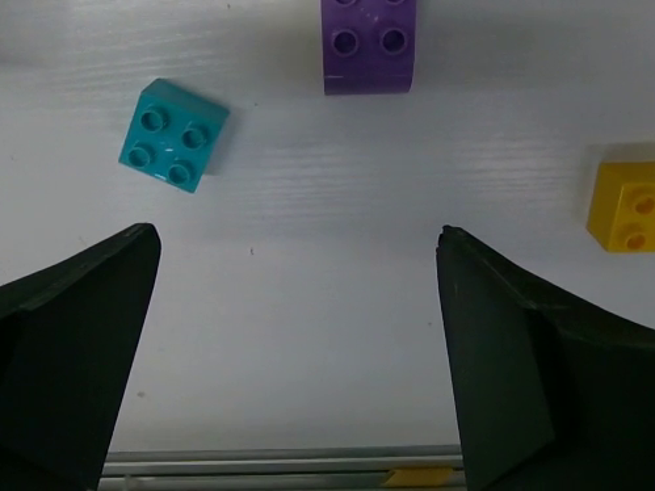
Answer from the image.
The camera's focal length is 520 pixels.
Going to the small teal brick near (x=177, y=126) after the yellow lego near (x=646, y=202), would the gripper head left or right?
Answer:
left
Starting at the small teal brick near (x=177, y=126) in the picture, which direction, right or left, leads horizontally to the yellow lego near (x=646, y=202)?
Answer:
right
